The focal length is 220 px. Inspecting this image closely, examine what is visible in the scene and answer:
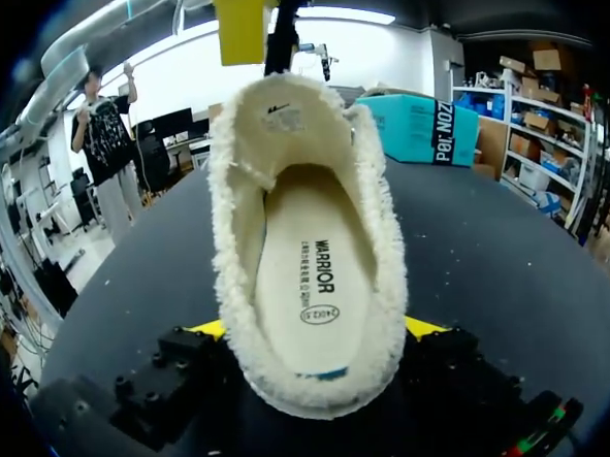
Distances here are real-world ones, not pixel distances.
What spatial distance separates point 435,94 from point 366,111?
4.027 m

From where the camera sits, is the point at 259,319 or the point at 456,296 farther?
the point at 456,296

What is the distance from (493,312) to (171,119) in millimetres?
3352

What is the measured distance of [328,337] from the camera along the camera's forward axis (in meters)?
0.076

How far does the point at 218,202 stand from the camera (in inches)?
3.61

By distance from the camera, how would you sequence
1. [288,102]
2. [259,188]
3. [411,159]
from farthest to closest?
1. [411,159]
2. [259,188]
3. [288,102]

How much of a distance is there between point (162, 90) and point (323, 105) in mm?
3677

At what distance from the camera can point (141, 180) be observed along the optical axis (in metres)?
1.921

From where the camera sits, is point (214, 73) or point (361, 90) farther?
point (361, 90)

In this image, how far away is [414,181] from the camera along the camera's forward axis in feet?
1.000

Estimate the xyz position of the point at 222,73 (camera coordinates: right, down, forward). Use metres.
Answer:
(-1.199, -2.207, 2.341)

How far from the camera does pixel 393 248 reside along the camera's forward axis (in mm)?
78

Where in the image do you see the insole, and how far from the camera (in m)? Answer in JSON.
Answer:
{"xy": [307, 283], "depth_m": 0.106}

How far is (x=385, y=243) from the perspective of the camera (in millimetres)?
80

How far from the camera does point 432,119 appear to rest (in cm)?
34.7

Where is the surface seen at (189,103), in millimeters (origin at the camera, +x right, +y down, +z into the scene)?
(-1709, -1835, 2457)

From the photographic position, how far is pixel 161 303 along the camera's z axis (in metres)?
0.126
